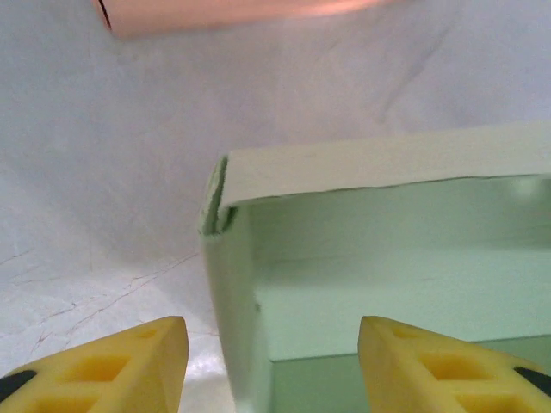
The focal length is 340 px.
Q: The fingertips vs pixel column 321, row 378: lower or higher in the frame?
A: Higher.
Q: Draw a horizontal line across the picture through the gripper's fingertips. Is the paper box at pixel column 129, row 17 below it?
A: No.
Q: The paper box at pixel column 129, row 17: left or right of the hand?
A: Left.
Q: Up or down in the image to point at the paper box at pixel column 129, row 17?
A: Up.
